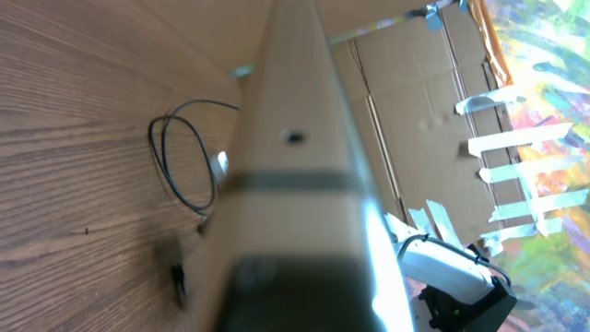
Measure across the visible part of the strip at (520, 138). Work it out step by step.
Actual span ≈ 33.8 cm
Edges: (468, 149), (568, 129)
Span in pixels = sqrt((568 - 468)^2 + (149 - 129)^2) = 102 px
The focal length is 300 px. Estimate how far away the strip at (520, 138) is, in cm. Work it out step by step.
Distance from the camera = focal length * actual span / span in pixels = 300 * 33.8 / 102 = 99.4 cm
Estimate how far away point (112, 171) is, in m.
0.362
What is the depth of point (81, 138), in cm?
33.2
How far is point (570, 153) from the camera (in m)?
1.019
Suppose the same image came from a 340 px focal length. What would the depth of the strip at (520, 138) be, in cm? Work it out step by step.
Distance from the camera = focal length * actual span / span in pixels = 340 * 33.8 / 102 = 112.7 cm
